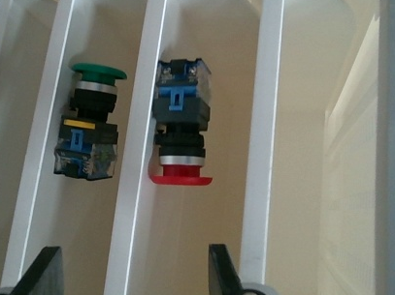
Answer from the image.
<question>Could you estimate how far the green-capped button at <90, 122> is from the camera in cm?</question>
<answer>~23.8cm.</answer>
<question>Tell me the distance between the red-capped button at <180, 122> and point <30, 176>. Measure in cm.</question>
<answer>~9.7cm.</answer>
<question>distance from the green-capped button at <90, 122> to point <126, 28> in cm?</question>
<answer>~9.2cm.</answer>
